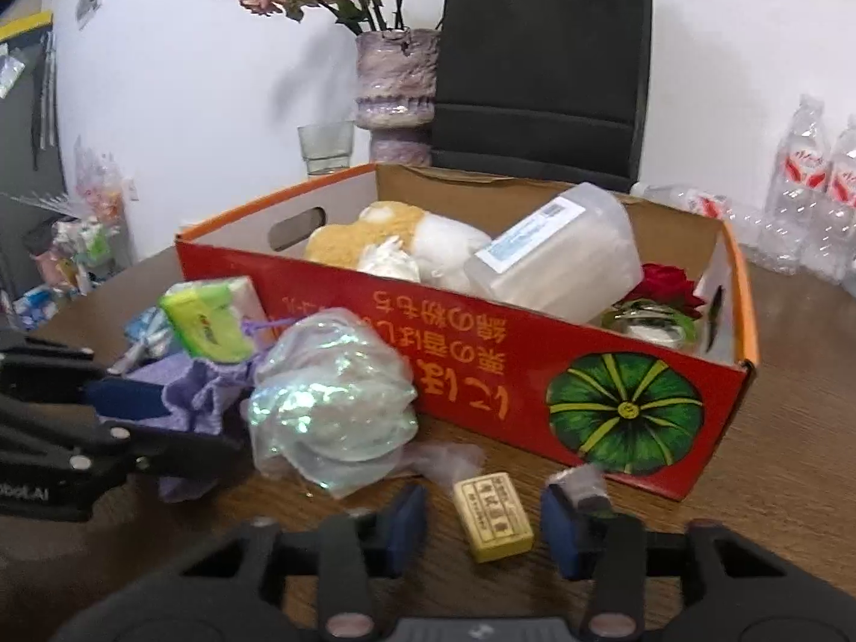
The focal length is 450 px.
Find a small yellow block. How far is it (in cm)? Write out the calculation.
Location: (486, 501)
Edges: (464, 527), (521, 506)
Apparent size = √((521 - 464)² + (527 - 506)²) = 61 px
Physical size ≈ 2.2 cm
Distance from the camera = focal length · physical size / apparent size = 450 · 2.2 / 61 = 16.2 cm
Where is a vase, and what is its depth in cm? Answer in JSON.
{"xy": [396, 61], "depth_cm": 46.7}
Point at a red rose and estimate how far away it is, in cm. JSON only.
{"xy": [663, 284], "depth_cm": 24.7}
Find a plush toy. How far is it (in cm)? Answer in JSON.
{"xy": [439, 243], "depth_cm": 28.7}
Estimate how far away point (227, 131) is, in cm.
80.0
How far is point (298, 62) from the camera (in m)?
0.638
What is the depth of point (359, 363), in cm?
16.2
